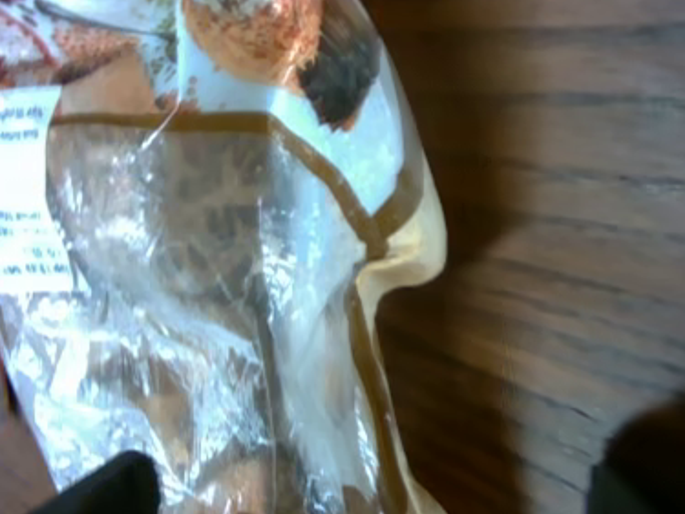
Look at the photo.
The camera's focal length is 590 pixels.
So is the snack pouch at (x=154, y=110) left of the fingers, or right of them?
Looks like left.
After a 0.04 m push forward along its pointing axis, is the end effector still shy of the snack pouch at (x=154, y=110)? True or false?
false
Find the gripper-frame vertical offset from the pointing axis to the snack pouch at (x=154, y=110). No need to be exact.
A correction of 0.05 m up.
